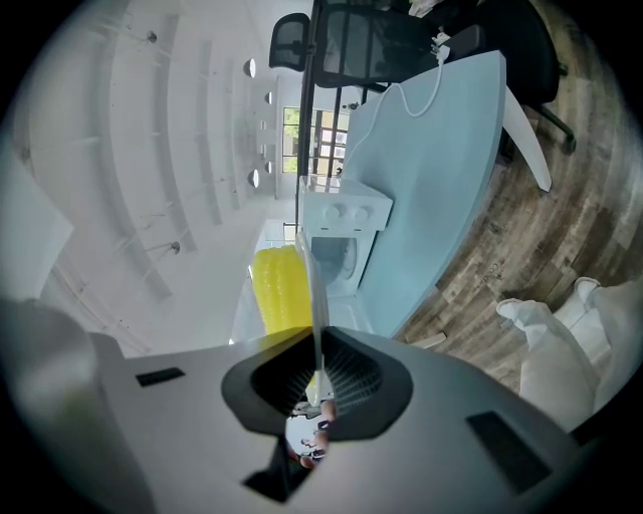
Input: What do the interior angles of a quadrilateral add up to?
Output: They add up to 360 degrees.
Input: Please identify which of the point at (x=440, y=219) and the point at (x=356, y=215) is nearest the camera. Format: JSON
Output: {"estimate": "point at (x=440, y=219)"}
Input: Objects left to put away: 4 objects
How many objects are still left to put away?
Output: 4 objects
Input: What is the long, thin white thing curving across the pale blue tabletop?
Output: A cable
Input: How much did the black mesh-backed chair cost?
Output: Can't tell from the photo
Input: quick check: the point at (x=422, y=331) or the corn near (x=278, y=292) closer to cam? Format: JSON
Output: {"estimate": "corn near (x=278, y=292)"}
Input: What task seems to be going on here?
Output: Moving a yellow, corn-like item with a gripper
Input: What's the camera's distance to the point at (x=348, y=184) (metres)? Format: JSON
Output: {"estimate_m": 0.483}
